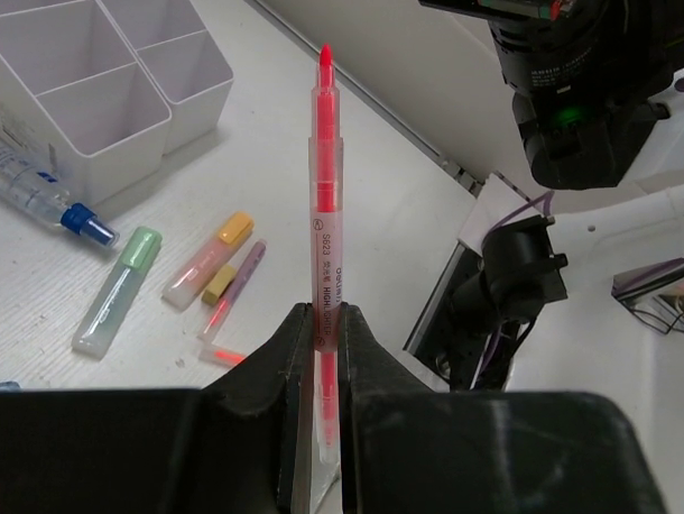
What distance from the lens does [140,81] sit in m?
0.38

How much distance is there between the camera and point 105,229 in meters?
0.36

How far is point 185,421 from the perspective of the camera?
0.04m

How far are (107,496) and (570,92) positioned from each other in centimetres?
28.6

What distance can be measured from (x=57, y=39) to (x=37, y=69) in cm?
2.9

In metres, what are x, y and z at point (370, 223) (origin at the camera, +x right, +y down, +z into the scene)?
(0.035, -0.040, 0.535)

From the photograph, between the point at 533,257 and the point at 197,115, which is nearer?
the point at 533,257

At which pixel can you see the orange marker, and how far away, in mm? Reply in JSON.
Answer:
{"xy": [210, 258], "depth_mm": 402}

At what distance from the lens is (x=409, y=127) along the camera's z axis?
2.324 feet

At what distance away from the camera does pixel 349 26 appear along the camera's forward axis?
670 millimetres

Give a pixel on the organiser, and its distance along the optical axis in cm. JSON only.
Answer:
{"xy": [92, 95], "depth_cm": 36.0}

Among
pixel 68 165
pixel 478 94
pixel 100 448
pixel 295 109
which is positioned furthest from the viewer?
pixel 478 94

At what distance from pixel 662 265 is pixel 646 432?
25.0 centimetres

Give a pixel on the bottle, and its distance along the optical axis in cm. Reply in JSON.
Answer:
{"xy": [36, 187], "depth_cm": 34.7}

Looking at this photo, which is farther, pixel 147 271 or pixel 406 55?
pixel 406 55

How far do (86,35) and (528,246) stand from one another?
43.4 cm

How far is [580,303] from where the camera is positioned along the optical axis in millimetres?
649

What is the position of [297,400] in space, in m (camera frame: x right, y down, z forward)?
(-0.008, 0.025, 0.076)

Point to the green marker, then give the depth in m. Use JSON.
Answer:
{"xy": [118, 290], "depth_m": 0.348}

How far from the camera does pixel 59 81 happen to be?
385 mm

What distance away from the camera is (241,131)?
515 mm

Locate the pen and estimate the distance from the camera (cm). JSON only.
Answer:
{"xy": [325, 180], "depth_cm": 12.5}
